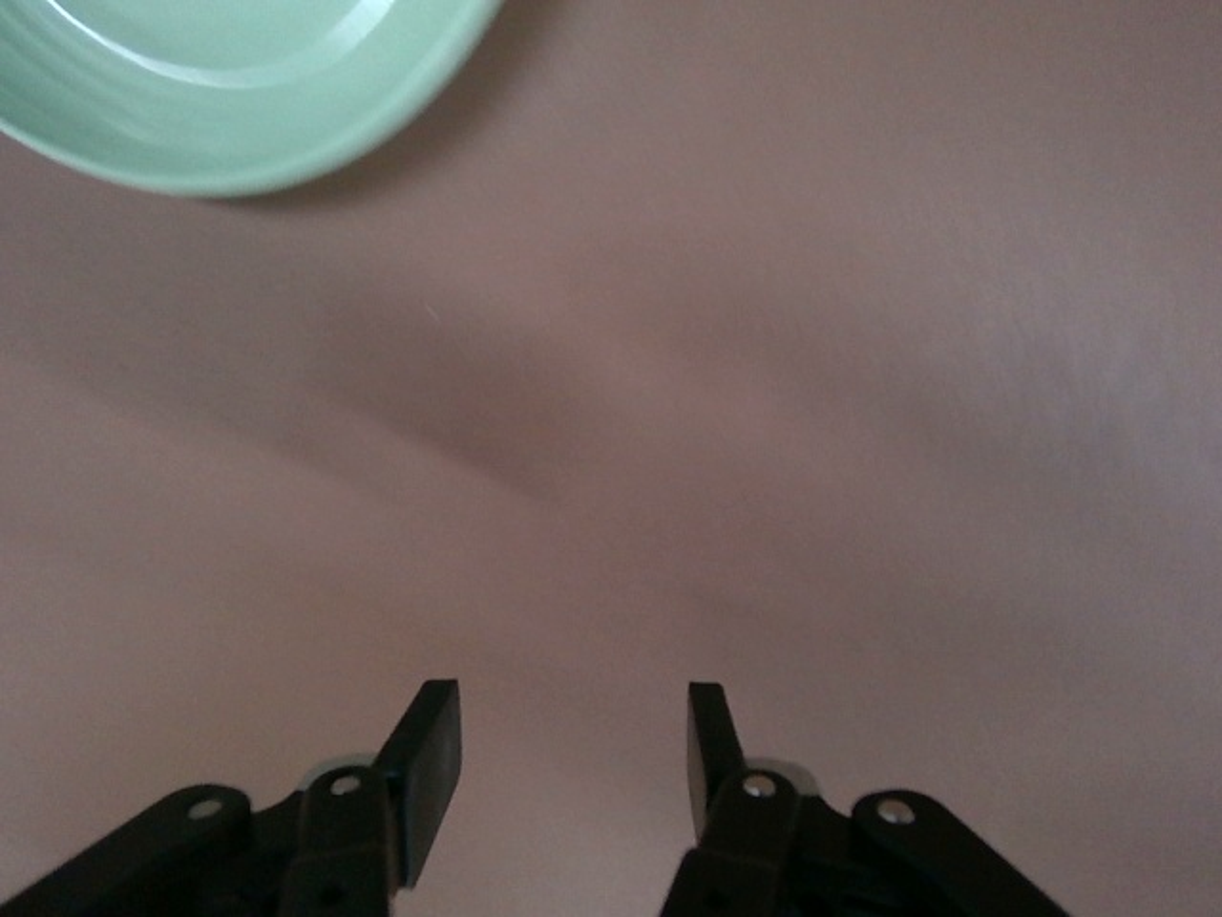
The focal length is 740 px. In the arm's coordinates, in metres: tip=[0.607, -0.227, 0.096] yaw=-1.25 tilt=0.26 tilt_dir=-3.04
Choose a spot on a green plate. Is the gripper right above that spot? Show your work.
Green plate: pixel (176, 96)
Spot straight below the gripper: (603, 548)
Gap right in the picture ≈ -0.115 m
Gap up in the picture ≈ 0.146 m
Picture right, in the arm's axes = (cos(yaw), sin(yaw)) = (cos(-1.25), sin(-1.25)) = (0.315, -0.949)
Picture up, in the arm's axes = (-sin(yaw), cos(yaw)) = (0.949, 0.315)
Move = gap right × picture right + gap up × picture up = -0.115 × (0.315, -0.949) + 0.146 × (0.949, 0.315) = (0.102, 0.155) m
Target = tip + move = (0.607, -0.227) + (0.102, 0.155) = (0.709, -0.072) m
Distance to move = √(0.102² + 0.155²) = 0.186 m
Lined up (within 0.02 m)? 0.186 ≥ 0.02, so no
